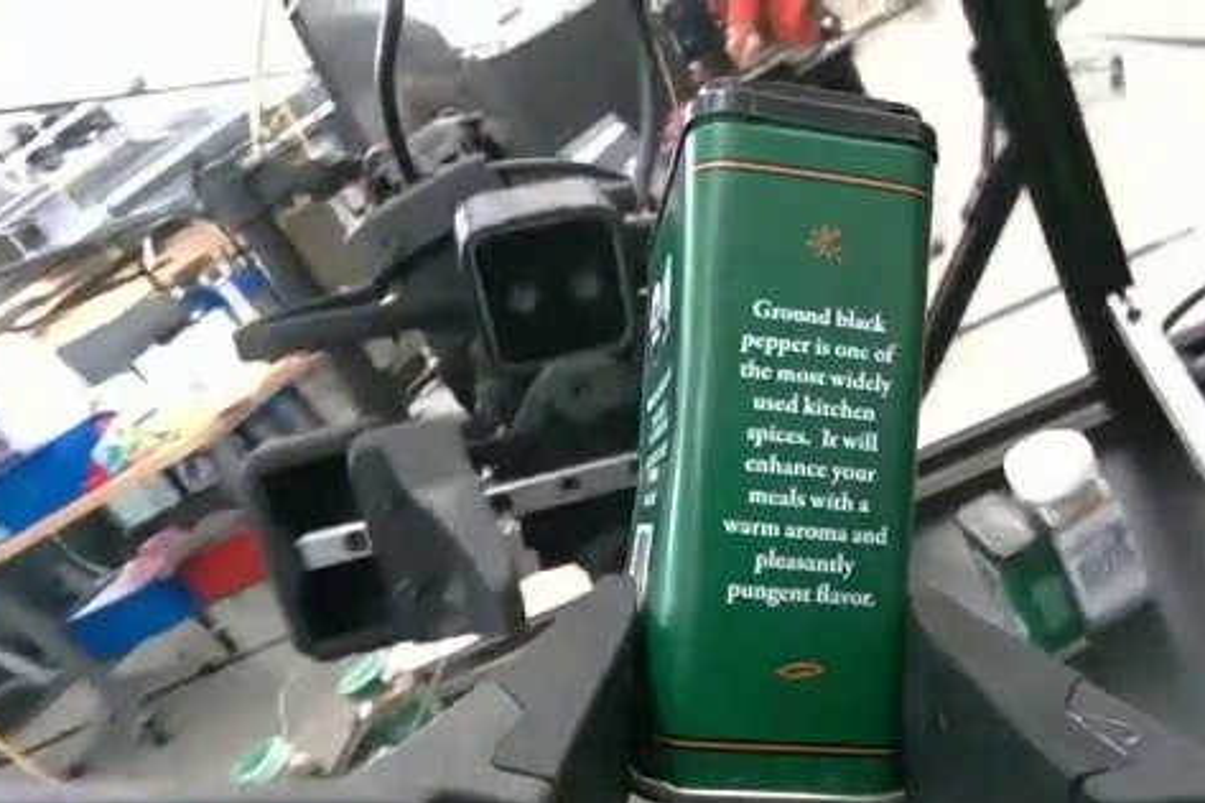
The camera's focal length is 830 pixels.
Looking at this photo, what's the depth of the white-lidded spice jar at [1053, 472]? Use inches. It's roughly 17.5 inches from the lens.
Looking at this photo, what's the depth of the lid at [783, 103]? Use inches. It's roughly 3.7 inches from the lens.
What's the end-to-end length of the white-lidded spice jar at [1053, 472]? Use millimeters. close to 116 millimeters
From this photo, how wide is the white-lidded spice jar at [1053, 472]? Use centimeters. Approximately 4.0 centimeters.
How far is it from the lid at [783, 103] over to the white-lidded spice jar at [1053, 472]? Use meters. Around 0.401 meters, point to point.
